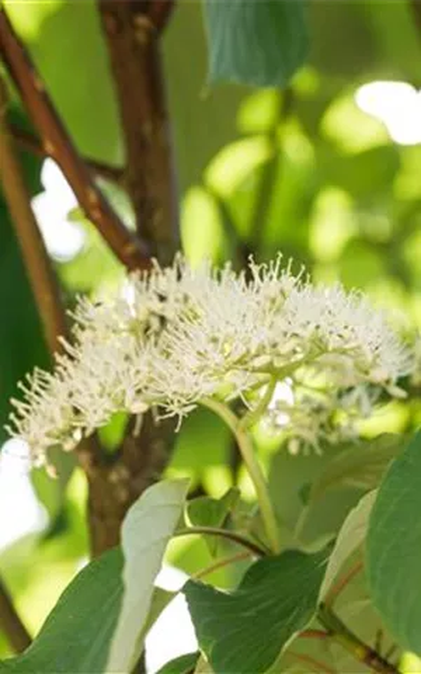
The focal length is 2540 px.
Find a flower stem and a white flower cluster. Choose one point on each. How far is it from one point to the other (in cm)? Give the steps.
Flower stem: pixel (251, 469), depth ~ 69.1 cm
White flower cluster: pixel (216, 355), depth ~ 65.6 cm
Difference across the image ~ 3.3 cm
Depth difference = 69.1 - 65.6 = 3.5 cm
Distance = sqrt(difference across the image**2 + depth difference**2) = sqrt(3.3**2 + 3.5**2) = 4.8 cm
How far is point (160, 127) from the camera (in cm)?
87.6
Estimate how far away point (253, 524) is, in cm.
72.5
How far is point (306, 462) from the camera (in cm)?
92.1
